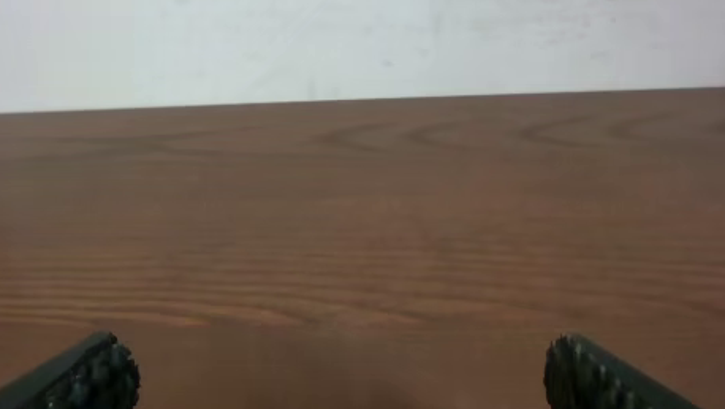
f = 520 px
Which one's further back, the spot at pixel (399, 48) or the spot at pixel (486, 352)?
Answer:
Probably the spot at pixel (399, 48).
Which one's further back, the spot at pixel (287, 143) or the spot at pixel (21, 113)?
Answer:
Probably the spot at pixel (21, 113).
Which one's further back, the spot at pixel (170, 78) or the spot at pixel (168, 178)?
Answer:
Probably the spot at pixel (170, 78).
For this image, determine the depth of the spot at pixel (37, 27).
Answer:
Around 21.5 inches.
